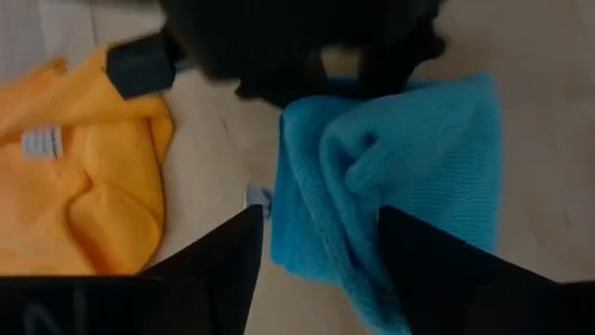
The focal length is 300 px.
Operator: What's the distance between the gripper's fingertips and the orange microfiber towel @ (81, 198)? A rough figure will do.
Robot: Approximately 16 cm.
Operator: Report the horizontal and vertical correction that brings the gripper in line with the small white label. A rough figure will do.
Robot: 18 cm to the left and 1 cm up.
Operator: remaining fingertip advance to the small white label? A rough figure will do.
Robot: Approximately 9 cm.
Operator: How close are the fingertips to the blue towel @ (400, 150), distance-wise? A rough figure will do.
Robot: Approximately 4 cm.
